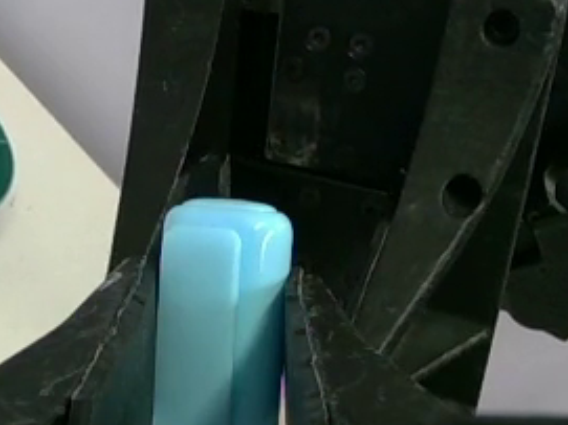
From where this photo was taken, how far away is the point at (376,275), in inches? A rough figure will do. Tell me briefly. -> From where the picture was taken, the point at (376,275) is about 6 inches away.
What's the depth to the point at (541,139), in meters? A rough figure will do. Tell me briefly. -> Seen from the camera, the point at (541,139) lies at a depth of 0.27 meters.
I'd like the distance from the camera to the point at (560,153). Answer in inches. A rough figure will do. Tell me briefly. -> The point at (560,153) lies at roughly 11 inches from the camera.
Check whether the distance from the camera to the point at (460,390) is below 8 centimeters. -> No.
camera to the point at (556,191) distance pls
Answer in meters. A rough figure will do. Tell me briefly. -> Looking through the camera, the point at (556,191) is about 0.27 meters away.
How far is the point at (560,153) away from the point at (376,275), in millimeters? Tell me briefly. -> Measured point to point, the point at (560,153) and the point at (376,275) are 135 millimeters apart.
